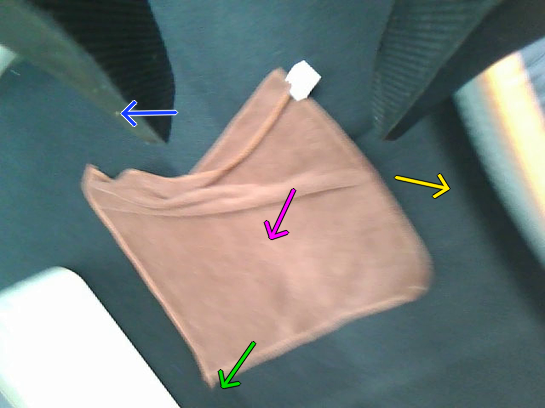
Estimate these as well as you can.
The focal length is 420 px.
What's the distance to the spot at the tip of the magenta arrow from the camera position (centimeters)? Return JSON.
{"value_cm": 51.0}
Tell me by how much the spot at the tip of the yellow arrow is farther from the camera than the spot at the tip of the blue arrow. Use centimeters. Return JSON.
{"value_cm": 36.6}
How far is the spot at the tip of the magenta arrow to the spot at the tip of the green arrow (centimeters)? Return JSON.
{"value_cm": 23.3}
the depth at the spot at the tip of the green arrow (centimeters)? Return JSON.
{"value_cm": 58.6}
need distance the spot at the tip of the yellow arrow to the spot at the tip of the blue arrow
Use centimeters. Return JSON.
{"value_cm": 43.0}
